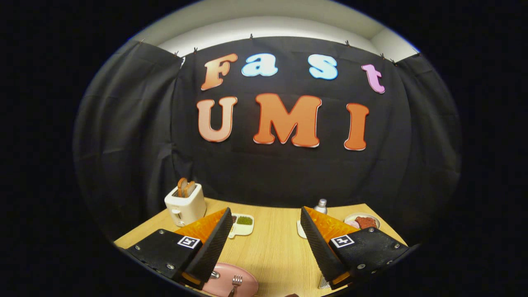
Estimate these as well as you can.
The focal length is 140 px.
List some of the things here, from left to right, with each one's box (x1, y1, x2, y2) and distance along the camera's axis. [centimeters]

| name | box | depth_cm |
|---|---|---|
| white toaster | [165, 184, 206, 227] | 40.2 |
| bread slice | [177, 177, 188, 197] | 49.1 |
| bread slice | [182, 181, 196, 198] | 47.3 |
| orange letter | [197, 97, 237, 142] | 77.8 |
| orange letter | [201, 53, 238, 91] | 69.9 |
| white divided dish | [228, 213, 255, 238] | 47.6 |
| blue letter | [242, 54, 278, 77] | 66.0 |
| orange letter | [253, 93, 322, 147] | 68.4 |
| blue letter | [308, 54, 338, 80] | 59.8 |
| silver bottle | [314, 199, 328, 214] | 43.5 |
| orange letter | [344, 103, 369, 151] | 61.8 |
| bowl of red food | [344, 213, 381, 229] | 44.7 |

